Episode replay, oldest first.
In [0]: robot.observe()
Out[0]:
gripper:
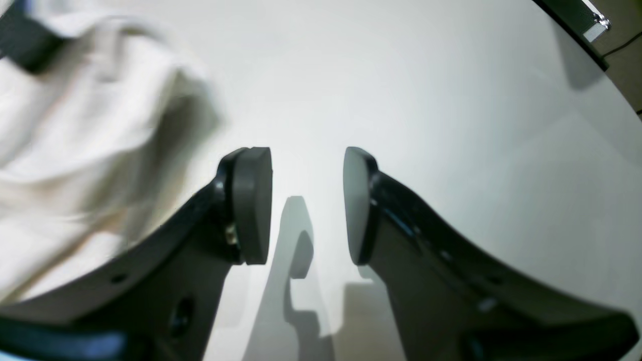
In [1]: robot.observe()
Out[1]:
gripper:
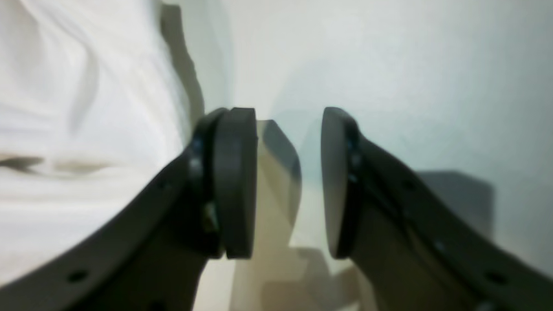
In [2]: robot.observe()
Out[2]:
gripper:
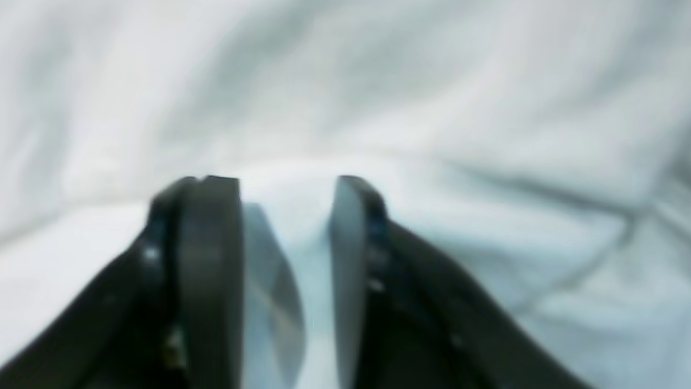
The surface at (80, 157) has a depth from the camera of 14.0 cm.
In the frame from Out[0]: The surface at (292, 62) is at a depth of 20.3 cm.
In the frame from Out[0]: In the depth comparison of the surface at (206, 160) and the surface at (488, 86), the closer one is the surface at (206, 160).
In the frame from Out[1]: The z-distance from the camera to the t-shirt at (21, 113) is 15.6 cm.
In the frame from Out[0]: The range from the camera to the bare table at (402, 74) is 20.9 cm.
